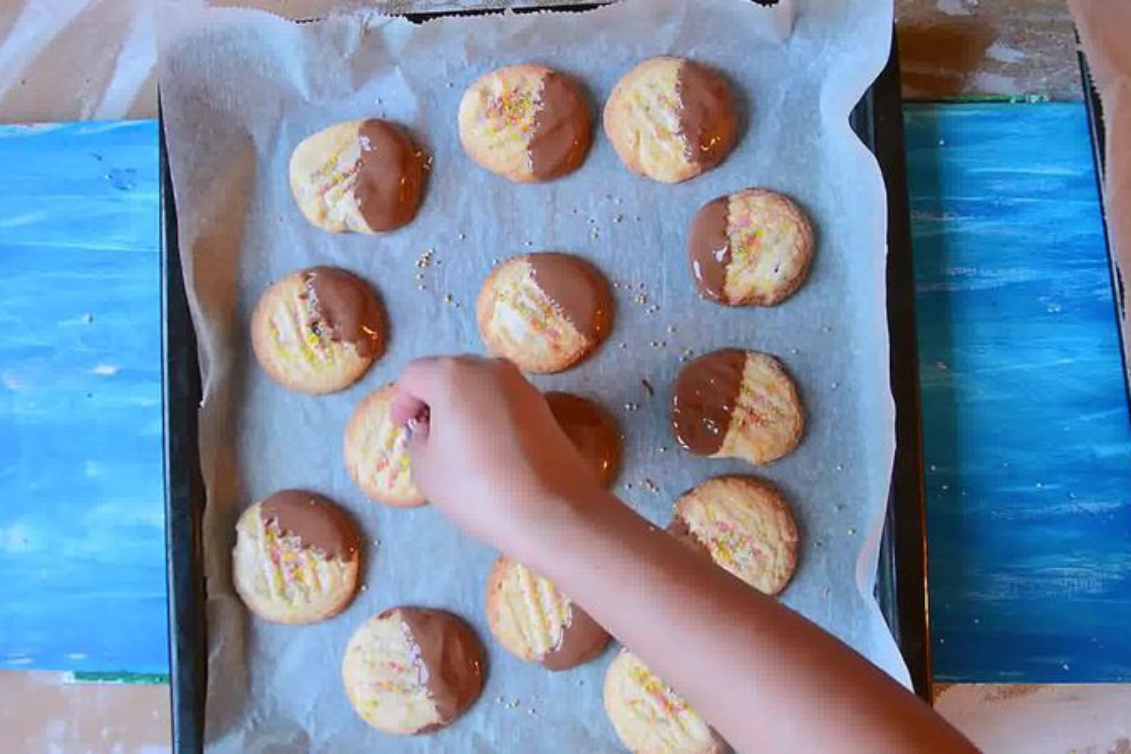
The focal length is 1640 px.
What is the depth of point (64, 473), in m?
0.81
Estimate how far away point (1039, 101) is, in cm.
78.9
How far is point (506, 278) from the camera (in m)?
0.77
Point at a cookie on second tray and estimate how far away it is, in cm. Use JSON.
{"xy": [413, 671], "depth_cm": 75.0}
